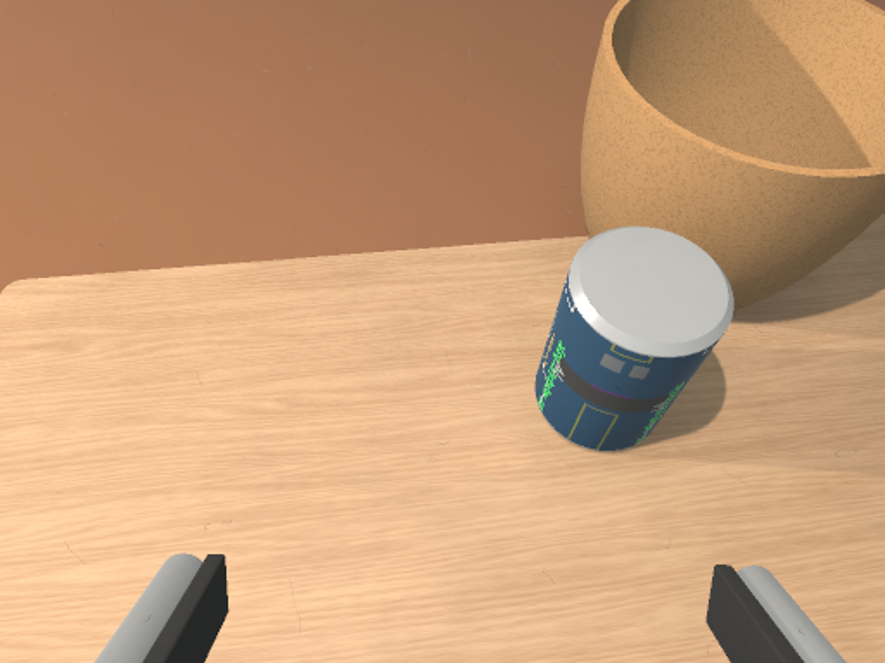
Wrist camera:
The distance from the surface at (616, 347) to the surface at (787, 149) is 26.2 centimeters.
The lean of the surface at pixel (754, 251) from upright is 5°.
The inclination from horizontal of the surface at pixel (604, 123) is 88°.
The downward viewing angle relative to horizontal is 57°.
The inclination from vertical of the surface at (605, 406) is 0°.
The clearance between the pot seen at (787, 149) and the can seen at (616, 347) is 2.2 centimeters.
